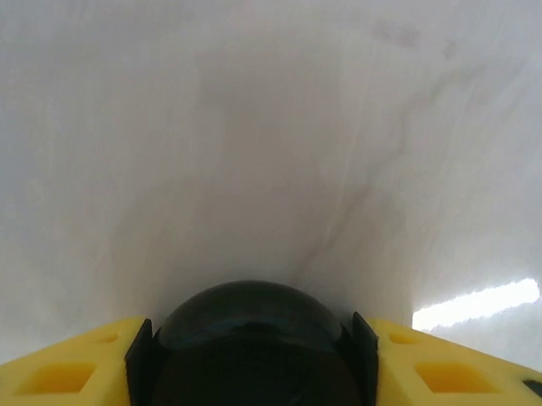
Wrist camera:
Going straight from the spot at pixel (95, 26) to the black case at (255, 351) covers 7.0 centimeters.
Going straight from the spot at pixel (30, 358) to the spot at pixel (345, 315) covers 6.7 centimeters.
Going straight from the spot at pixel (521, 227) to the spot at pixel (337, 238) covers 4.1 centimeters.
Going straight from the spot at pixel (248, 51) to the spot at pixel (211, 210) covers 3.5 centimeters.
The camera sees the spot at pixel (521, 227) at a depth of 8.9 centimeters.
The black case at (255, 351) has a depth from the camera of 6.9 centimeters.
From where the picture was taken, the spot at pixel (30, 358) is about 6.8 centimeters away.
